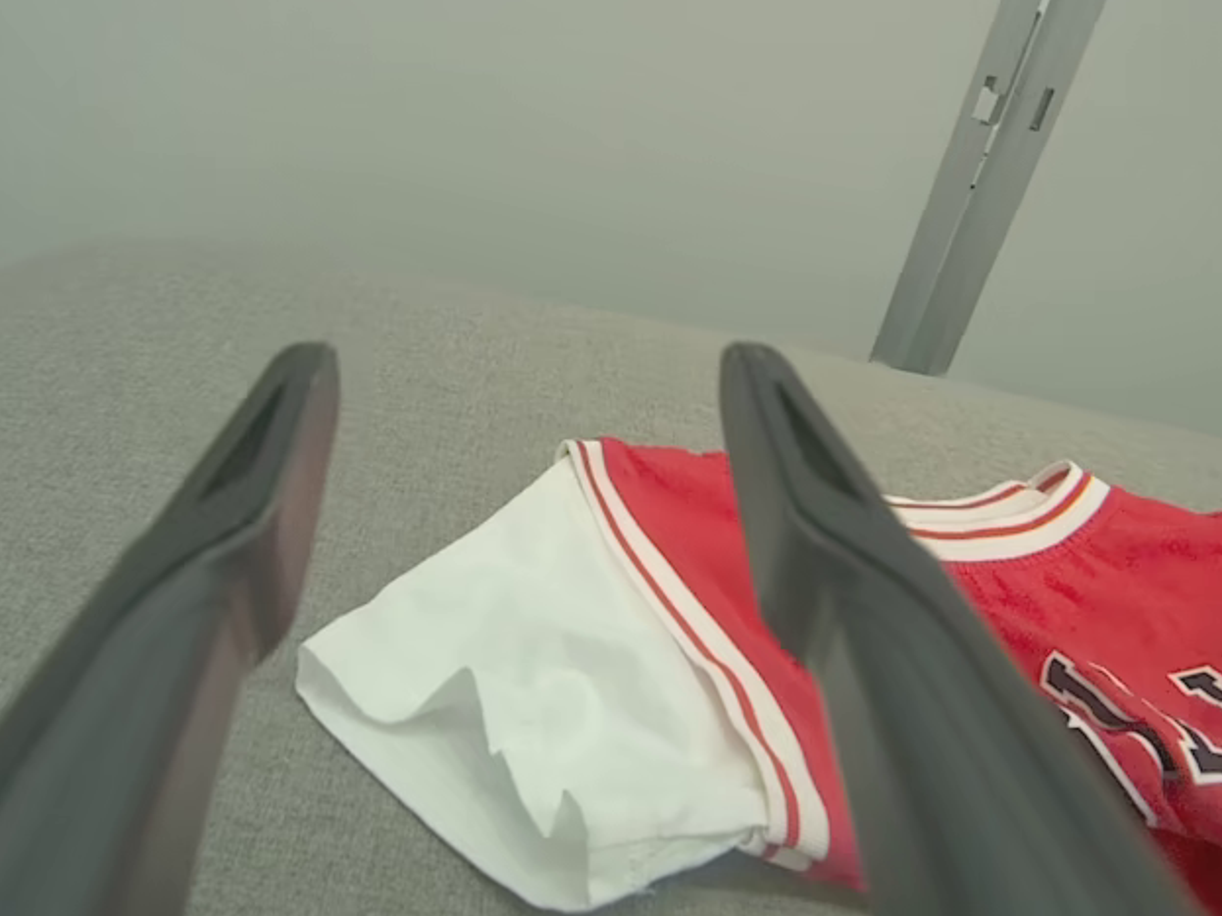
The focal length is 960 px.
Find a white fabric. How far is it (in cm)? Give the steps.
Location: (503, 681)
Edge pixels: (408, 807), (671, 640)
Size in pixels = √((671 - 408)² + (807 - 640)²) = 312 px
Real size ≈ 8.9 cm
Depth = focal length · real size / size in pixels = 960 · 8.9 / 312 = 27.4 cm
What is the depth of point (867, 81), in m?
0.766
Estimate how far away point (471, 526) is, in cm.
34.2
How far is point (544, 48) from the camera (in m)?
0.777
